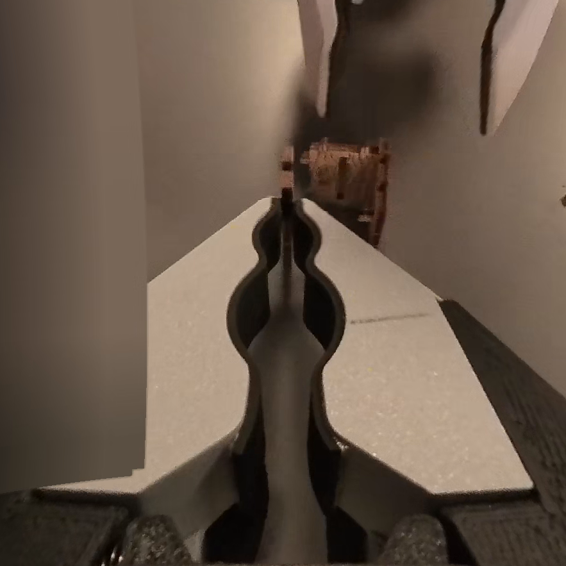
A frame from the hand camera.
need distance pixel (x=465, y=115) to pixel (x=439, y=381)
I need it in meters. roughly 0.141m
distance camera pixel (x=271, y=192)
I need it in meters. About 0.182m from the camera.
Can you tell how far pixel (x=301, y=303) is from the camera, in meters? It's roughly 0.166m from the lens.
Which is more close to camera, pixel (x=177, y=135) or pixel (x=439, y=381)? I'd say pixel (x=439, y=381).
